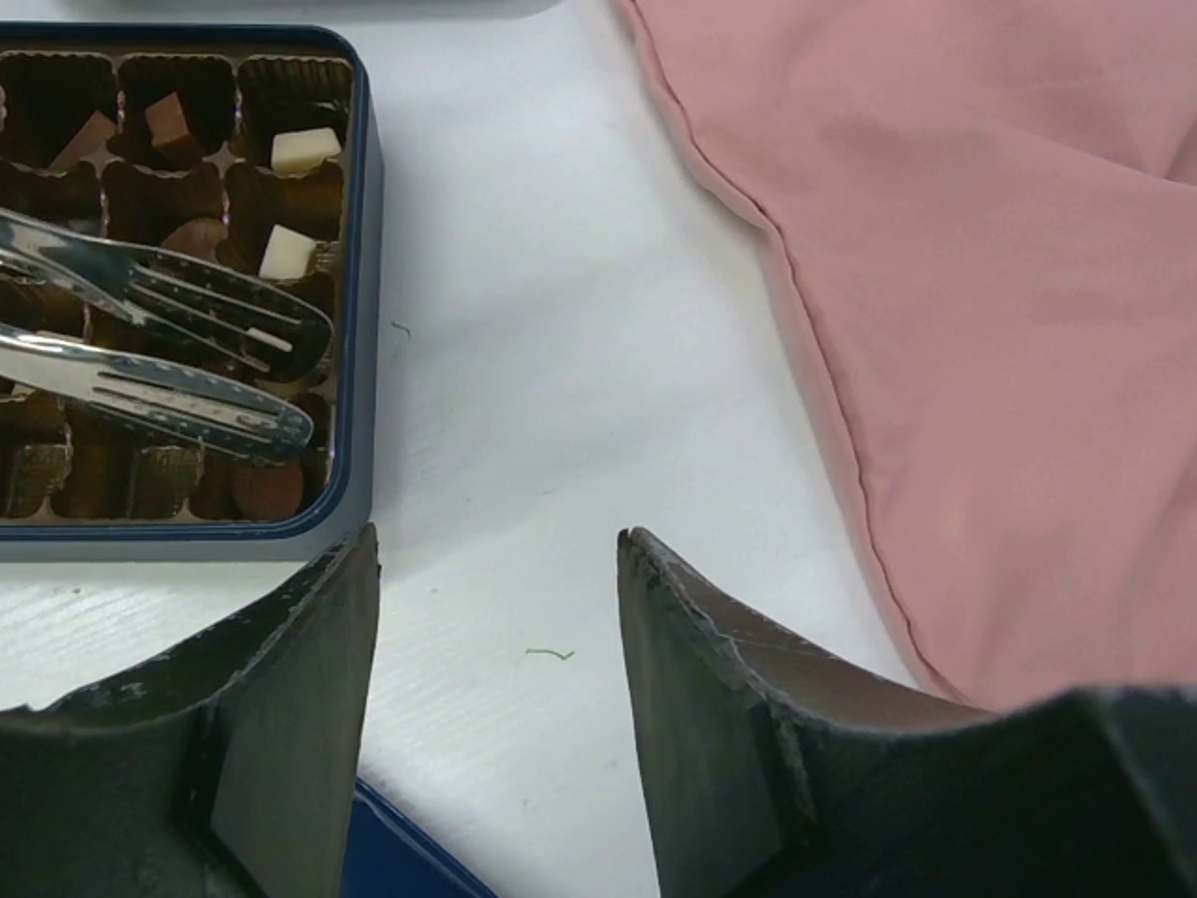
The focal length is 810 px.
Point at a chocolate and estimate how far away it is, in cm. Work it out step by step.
Location: (174, 141)
Edges: (157, 101), (185, 166)
Apparent size = √((185 − 157)² + (166 − 101)²) = 71 px
Real size ≈ 2.5 cm
Distance = focal length × real size / apparent size = 810 × 2.5 / 71 = 28.5 cm
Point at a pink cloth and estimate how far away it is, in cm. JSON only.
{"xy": [1007, 167], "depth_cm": 30.3}
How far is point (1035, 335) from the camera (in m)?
0.30
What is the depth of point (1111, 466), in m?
0.27
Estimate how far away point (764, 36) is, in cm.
32.6
